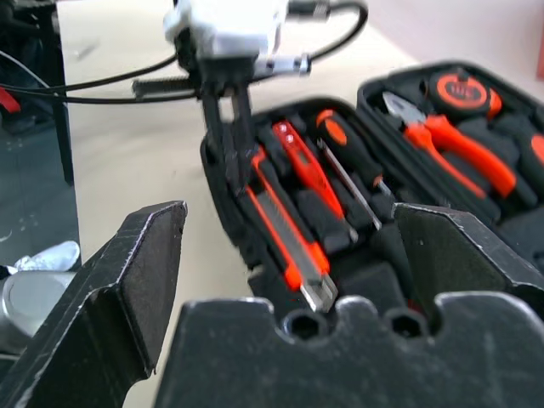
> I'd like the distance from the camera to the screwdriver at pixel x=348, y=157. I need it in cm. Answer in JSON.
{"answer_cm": 26.8}
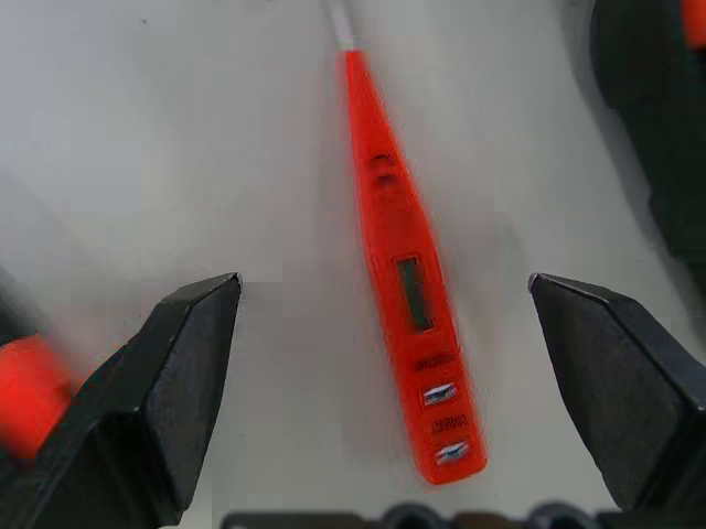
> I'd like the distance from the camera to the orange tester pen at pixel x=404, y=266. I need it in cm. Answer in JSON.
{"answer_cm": 10.2}
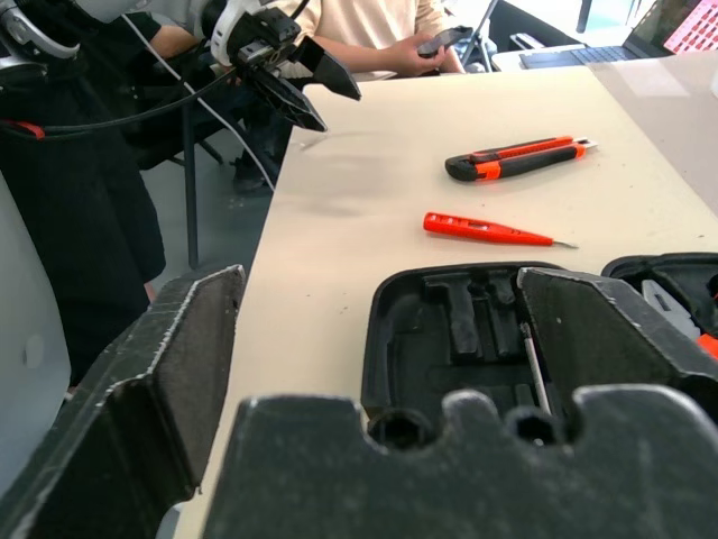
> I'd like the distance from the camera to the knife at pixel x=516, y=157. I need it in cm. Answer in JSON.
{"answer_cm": 42.9}
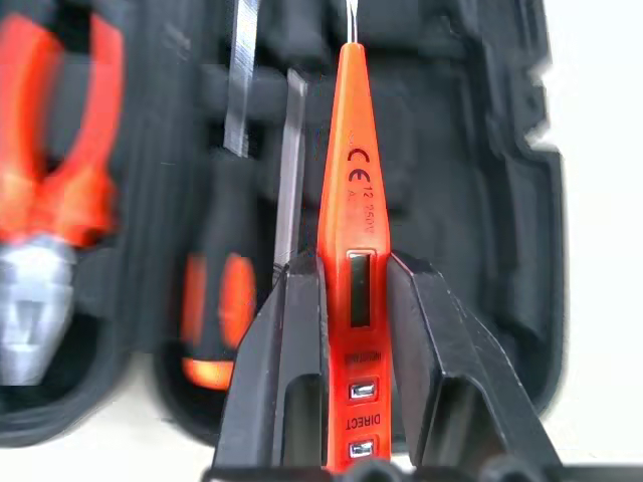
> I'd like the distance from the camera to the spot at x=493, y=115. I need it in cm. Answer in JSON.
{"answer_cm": 15.6}
